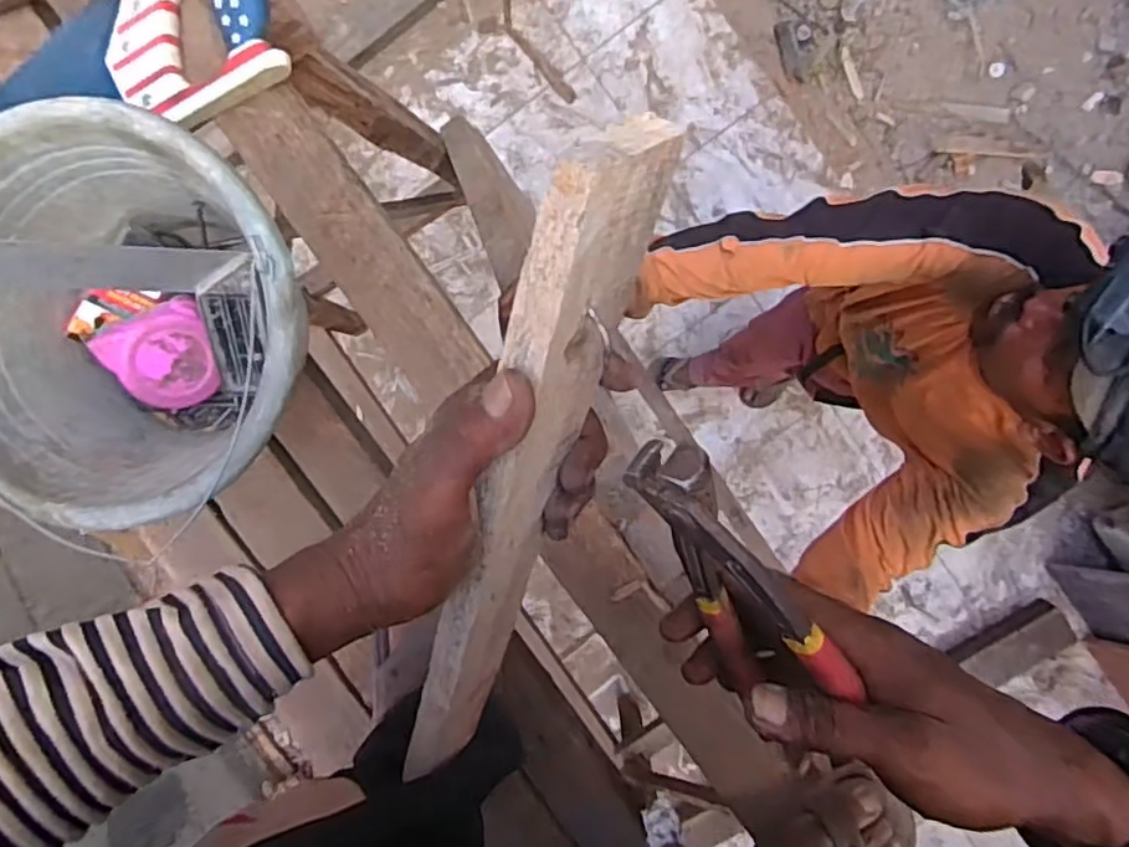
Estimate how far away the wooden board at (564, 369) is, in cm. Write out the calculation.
Endpoints: (631, 117), (408, 772)
Physical size ~ 29.4 cm
Size in pixels = sqrt((631 - 408)**2 + (772 - 117)**2) = 692 px
Focal length ~ 720 px
Depth = focal length * physical size / size in pixels = 720 * 29.4 / 692 = 30.6 cm
